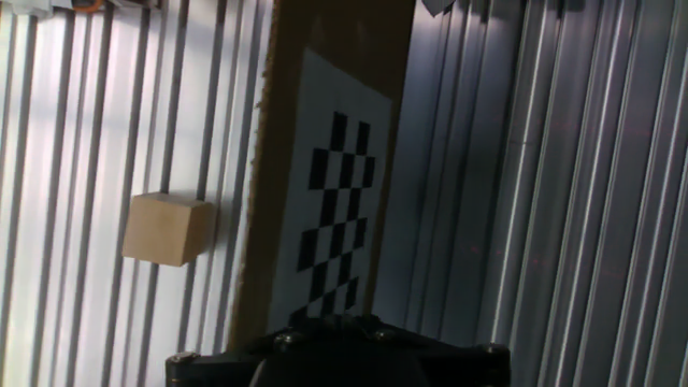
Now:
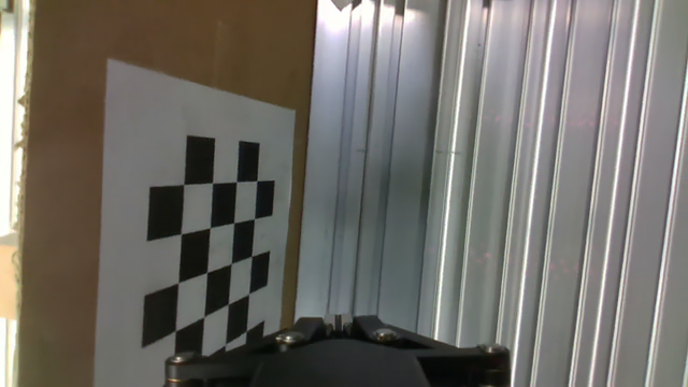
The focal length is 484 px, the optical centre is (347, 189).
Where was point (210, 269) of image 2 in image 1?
[335, 222]
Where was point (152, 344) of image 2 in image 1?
[301, 271]
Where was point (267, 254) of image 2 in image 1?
[365, 219]
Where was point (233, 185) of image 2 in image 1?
[353, 156]
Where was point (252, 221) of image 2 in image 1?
[359, 189]
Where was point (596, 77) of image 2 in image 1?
[654, 84]
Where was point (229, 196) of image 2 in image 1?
[350, 164]
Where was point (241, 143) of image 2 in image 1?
[360, 123]
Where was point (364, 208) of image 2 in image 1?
[443, 187]
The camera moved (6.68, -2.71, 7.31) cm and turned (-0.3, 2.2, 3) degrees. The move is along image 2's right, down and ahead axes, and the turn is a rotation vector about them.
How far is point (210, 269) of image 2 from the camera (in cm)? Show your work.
Match in image 1: (335, 222)
Lens distortion: small
Without the rotation = (335, 222) rotated by (0.3, -2.2, -3) degrees = (318, 221)
Parallax in x = 318 - 210 = 108 px
Pixels from centre = 318 - 347 = -29 px
Depth = (focal length * move right - pixels from centre * move ahead) / parallax = (484 * 6.68 - (-29) * 7.31) / 108 = (3233.12 - (-211.99)) / 108 = 3445.11 / 108 = 31.9 cm
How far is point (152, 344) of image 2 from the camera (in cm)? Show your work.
Match in image 1: (301, 271)
Lens distortion: small
Without the rotation = (301, 271) rotated by (0.3, -2.2, -3) degrees = (287, 272)
Parallax in x = 287 - 152 = 135 px
Pixels from centre = 287 - 347 = -60 px
Depth = (focal length * move right - pixels from centre * move ahead) / parallax = (484 * 6.68 - (-60) * 7.31) / 135 = (3233.12 - (-438.6)) / 135 = 3671.72 / 135 = 27.2 cm
